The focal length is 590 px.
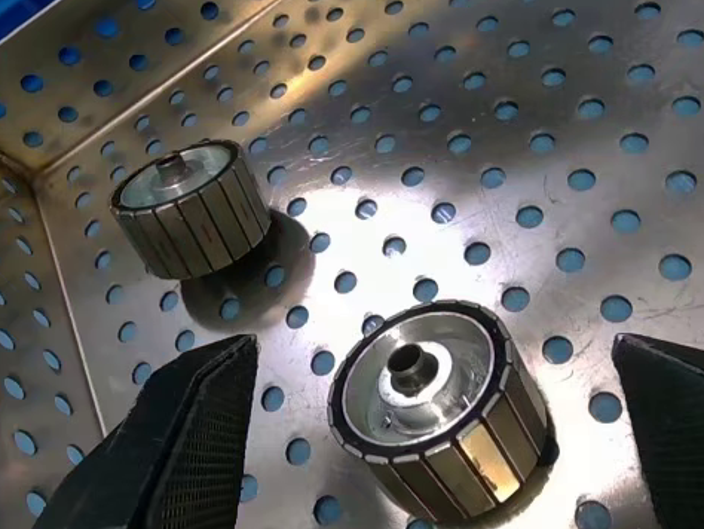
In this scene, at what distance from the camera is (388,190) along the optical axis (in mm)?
157

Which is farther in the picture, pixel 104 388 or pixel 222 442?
pixel 104 388

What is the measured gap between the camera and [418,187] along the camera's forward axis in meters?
0.155

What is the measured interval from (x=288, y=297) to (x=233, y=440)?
0.064 m

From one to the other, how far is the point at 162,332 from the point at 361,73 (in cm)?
9.8

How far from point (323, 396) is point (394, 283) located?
0.032 metres

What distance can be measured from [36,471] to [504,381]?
102 millimetres

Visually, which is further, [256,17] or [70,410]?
[256,17]

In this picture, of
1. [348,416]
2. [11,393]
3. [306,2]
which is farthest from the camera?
[306,2]

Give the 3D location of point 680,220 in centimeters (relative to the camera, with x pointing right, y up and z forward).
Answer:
(7.1, 0.9, 12.4)

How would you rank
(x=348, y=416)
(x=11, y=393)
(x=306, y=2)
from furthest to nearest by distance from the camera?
1. (x=306, y=2)
2. (x=11, y=393)
3. (x=348, y=416)

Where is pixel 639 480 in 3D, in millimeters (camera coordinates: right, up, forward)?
(52, -39, 103)

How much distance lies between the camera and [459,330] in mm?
108

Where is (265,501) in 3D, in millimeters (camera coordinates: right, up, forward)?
(-19, -51, 123)

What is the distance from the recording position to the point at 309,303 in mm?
148

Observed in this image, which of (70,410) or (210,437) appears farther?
(70,410)

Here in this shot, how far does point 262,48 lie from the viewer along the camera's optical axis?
0.679 ft

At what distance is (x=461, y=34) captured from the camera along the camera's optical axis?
176 mm

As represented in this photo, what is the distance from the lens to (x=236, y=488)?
0.088 metres

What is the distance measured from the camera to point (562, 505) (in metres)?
0.104

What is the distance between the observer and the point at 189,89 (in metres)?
0.210
